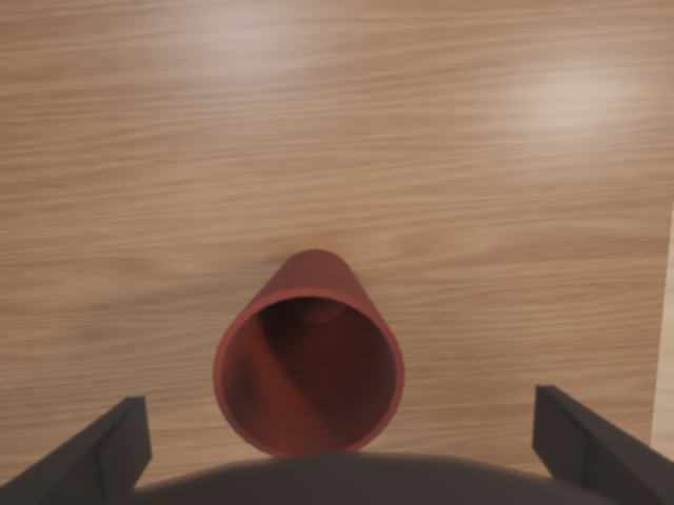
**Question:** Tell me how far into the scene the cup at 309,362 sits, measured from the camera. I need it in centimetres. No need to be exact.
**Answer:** Its depth is about 22 centimetres.

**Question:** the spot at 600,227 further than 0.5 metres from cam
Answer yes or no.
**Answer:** no

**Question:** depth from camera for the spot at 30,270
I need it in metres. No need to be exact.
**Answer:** Estimated at 0.26 metres.

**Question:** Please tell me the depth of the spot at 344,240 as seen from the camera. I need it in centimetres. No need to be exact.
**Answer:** 26 centimetres from the camera.

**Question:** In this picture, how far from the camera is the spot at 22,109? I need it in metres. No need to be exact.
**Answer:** 0.24 metres, roughly.

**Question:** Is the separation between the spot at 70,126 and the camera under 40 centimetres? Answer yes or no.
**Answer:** yes

